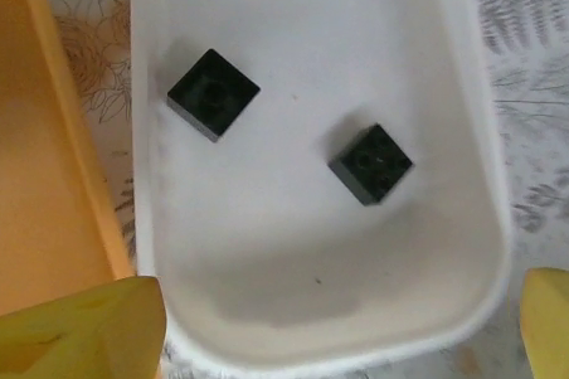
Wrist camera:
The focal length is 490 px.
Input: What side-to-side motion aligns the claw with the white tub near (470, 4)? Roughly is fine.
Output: right 3 in
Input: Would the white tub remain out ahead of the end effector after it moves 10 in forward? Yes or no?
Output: no
